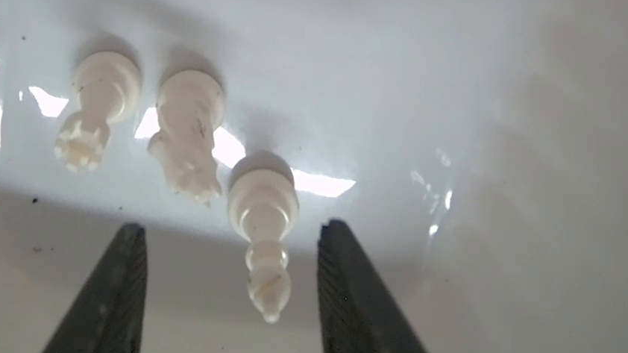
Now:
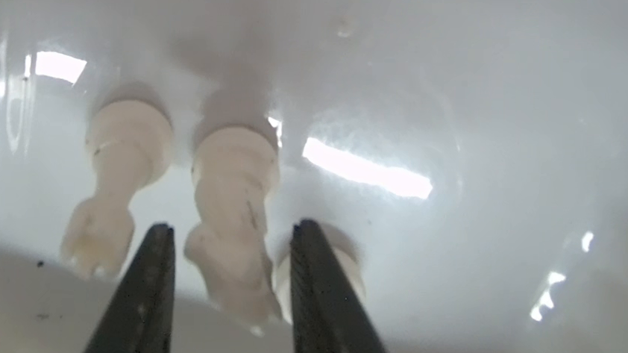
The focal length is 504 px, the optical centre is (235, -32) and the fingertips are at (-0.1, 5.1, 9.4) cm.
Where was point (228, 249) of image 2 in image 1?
[182, 147]
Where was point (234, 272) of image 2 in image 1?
[186, 161]
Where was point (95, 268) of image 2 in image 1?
[79, 159]
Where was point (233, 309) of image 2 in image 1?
[185, 184]
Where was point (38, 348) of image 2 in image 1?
[33, 275]
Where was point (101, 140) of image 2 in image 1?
[83, 80]
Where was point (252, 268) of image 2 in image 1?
[201, 161]
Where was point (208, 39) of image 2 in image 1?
out of view
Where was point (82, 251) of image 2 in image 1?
[69, 149]
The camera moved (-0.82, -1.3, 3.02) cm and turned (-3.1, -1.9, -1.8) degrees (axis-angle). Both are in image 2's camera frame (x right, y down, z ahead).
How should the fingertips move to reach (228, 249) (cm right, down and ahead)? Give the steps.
Match in image 1: (182, 147)
Lens distortion: small
With the camera's turn undone = (182, 147) rotated by (3.1, 1.9, 1.8) degrees = (195, 115)
Shift in y = 115 − 249 = -134 px
Pixels from centre = 115 − (-32) = 147 px
Depth = (focal length × move down − pixels from centre × move ahead) / shift = (504 × (-1.3) − 147 × 3.02) / (-134) = (-655.2 − 443.94) / (-134) = -1099.14 / (-134) = 8.2 cm
Right of the camera ≈ -0.1 cm
Down from the camera ≈ 4.3 cm
Offset = (right, down, depth) − fingertips = (-0.1, 4.3, 8.2) − (-0.1, 5.1, 9.4) = (0.0, -0.8, -1.2) cm
If I closed now, would that point be between the fingertips? maybe
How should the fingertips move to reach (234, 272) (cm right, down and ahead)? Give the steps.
Match in image 1: (186, 161)
Lens distortion: small
With the camera's turn undone = (186, 161) rotated by (3.1, 1.9, 1.8) degrees = (198, 129)
Shift in y = 129 − 272 = -143 px
Pixels from centre = 129 − (-32) = 161 px
Depth = (focal length × move down − pixels from centre × move ahead) / shift = (504 × (-1.3) − 161 × 3.02) / (-143) = (-655.2 − 486.22) / (-143) = -1141.42 / (-143) = 8.0 cm
Right of the camera ≈ 0.0 cm
Down from the camera ≈ 4.5 cm
Offset = (right, down, depth) − fingertips = (0.0, 4.5, 8.0) − (-0.1, 5.1, 9.4) = (0.1, -0.6, -1.4) cm
If I closed now, would that point be between the fingertips? maybe
